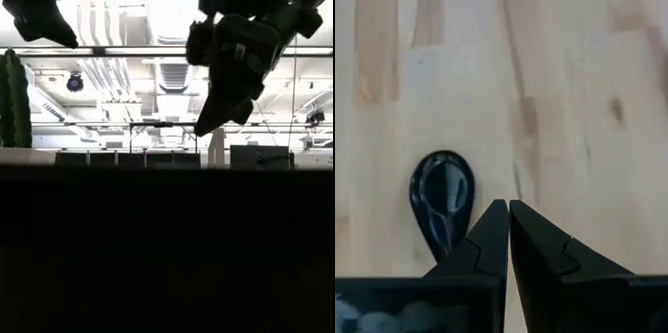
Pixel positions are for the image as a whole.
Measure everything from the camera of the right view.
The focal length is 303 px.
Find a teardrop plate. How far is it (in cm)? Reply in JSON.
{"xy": [441, 193], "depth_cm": 21.9}
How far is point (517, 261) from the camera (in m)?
0.089
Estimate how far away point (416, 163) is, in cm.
23.9
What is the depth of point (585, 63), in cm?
24.4
